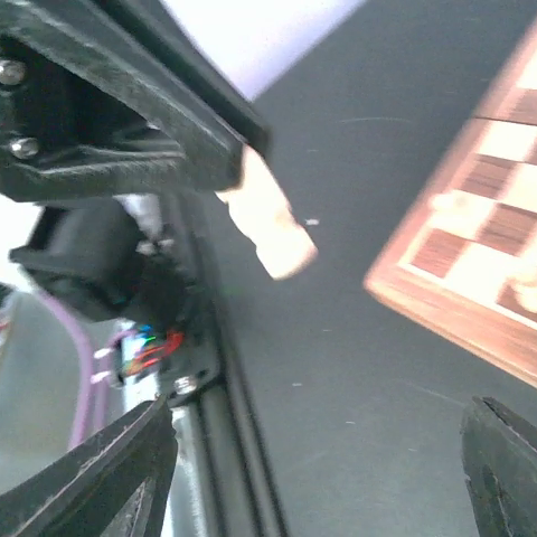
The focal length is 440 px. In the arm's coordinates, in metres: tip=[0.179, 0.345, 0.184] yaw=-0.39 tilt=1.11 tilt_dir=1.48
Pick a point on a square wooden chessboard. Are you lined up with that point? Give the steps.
Square wooden chessboard: pixel (527, 254)
Where the gripper would land if lowered vertically: (496, 496)
Error right in the picture ≈ 0.047 m
Error up in the picture ≈ 0.117 m
Picture right, in the arm's axes = (cos(yaw), sin(yaw)) = (cos(-0.39), sin(-0.39)) = (0.925, -0.380)
Picture up, in the arm's axes = (-sin(yaw), cos(yaw)) = (0.380, 0.925)
Move = error right × picture right + error up × picture up = 0.047 × (0.925, -0.380) + 0.117 × (0.380, 0.925) = (0.088, 0.090) m
Target = tip + move = (0.179, 0.345) + (0.088, 0.090) = (0.267, 0.435) m
Length of the move = √(0.088² + 0.090²) = 0.126 m
Lined up (within 0.02 m)? 0.126 ≥ 0.02, so no
